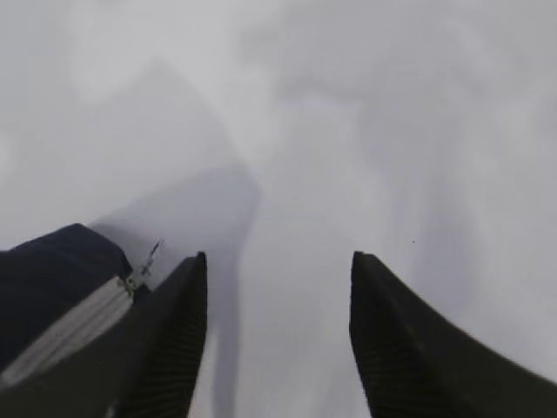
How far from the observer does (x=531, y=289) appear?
0.980 ft

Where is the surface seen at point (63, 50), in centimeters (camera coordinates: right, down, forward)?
(-19.2, -12.7, 38.1)

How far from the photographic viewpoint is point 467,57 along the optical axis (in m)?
0.34

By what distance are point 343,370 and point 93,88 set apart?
0.995 feet

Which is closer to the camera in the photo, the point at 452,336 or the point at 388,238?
the point at 452,336

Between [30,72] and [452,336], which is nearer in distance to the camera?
[452,336]

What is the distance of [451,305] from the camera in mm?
302

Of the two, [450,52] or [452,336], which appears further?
[450,52]

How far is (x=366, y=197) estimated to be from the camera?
323mm

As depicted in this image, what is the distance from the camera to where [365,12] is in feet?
1.18

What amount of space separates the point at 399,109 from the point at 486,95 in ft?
0.21

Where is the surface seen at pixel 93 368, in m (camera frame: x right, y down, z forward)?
(-0.030, 0.028, 0.069)

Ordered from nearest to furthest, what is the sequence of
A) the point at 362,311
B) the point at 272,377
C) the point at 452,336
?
the point at 452,336 → the point at 362,311 → the point at 272,377

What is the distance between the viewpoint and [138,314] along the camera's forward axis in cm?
8.7

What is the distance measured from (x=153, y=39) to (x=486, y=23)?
0.904ft

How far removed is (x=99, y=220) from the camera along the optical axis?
344 mm

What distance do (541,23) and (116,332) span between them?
1.262ft

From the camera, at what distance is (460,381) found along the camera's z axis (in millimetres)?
64

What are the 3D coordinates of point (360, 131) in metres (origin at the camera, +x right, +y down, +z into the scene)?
(0.063, -0.049, 0.335)

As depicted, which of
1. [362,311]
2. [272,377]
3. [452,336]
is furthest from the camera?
[272,377]

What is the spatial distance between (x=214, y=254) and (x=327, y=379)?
0.12m

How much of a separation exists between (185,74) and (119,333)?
0.31m

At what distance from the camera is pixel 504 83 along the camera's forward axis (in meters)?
0.33
